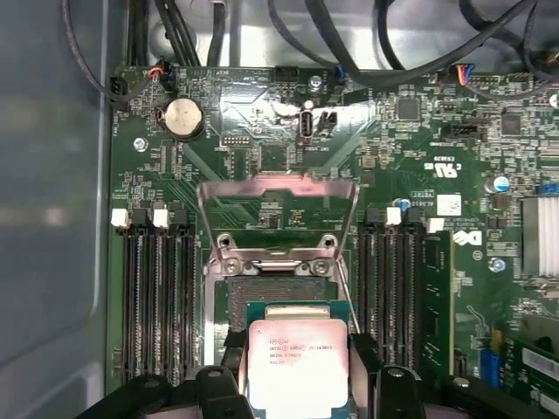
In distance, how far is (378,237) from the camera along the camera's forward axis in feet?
0.605

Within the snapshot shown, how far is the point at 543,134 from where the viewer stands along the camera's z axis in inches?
7.61

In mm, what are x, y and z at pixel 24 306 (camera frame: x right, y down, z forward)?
(-96, 35, 128)

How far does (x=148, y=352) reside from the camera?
183 millimetres

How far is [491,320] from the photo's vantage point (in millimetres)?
189

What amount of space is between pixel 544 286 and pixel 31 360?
9.87 inches

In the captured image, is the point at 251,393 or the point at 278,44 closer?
the point at 251,393

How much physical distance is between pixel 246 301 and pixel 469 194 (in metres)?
0.136

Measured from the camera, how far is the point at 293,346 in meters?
0.141

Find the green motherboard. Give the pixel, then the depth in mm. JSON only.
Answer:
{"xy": [262, 131], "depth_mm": 191}

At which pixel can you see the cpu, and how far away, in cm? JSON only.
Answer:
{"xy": [297, 367], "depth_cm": 13.9}

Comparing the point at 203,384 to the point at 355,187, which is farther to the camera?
the point at 355,187

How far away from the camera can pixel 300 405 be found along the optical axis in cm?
13.9

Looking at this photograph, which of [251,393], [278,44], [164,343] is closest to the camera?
[251,393]

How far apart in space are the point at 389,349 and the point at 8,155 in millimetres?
191

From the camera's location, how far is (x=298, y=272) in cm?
18.4

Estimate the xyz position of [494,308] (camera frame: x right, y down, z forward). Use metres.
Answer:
(0.119, 0.053, 0.189)

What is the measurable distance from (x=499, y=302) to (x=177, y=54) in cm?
23.1

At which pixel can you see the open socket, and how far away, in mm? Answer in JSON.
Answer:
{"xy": [262, 295], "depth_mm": 181}

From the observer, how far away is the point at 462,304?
0.621 ft
